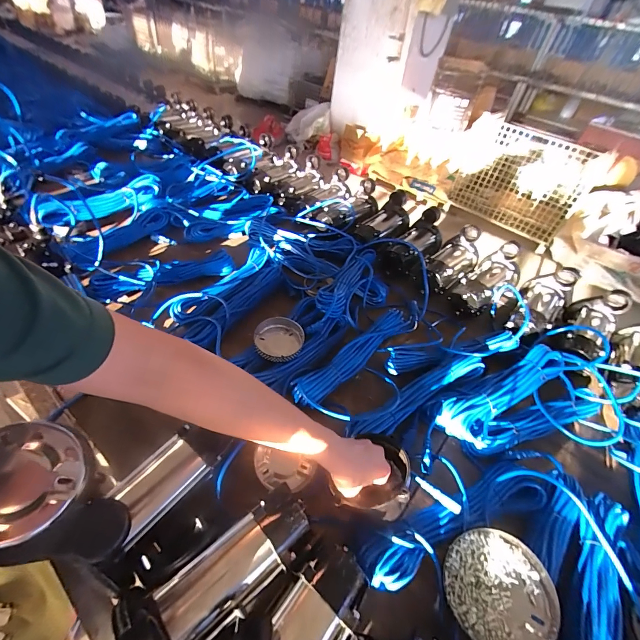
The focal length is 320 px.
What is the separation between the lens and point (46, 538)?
0.31 m

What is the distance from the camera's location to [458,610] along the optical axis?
439mm

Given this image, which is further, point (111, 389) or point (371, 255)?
point (371, 255)

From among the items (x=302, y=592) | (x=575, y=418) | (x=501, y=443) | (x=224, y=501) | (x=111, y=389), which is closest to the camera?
(x=111, y=389)

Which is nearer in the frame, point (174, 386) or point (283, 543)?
point (174, 386)

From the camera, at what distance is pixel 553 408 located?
0.69 meters

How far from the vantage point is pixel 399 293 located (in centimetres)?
97.6

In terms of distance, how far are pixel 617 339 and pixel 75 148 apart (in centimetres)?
193.0

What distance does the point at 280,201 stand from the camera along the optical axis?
1166mm

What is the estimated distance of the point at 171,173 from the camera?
1.28 metres

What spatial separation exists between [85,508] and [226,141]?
1431 millimetres

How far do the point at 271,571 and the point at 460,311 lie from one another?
2.539 feet

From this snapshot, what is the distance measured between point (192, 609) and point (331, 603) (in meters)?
0.17

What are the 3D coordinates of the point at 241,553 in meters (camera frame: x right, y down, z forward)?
(-0.102, 0.303, 0.418)

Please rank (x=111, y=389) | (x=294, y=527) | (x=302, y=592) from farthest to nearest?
(x=294, y=527)
(x=302, y=592)
(x=111, y=389)

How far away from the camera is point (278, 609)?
1.241 feet

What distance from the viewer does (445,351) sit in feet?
2.46

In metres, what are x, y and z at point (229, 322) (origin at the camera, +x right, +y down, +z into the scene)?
(-0.214, 0.005, 0.766)

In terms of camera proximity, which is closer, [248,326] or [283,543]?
[283,543]

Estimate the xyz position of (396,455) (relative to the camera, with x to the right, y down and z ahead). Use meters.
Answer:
(0.125, 0.222, 0.529)

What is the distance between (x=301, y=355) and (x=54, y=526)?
46.6 cm

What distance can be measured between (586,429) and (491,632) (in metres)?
0.51

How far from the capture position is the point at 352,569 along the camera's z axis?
429mm
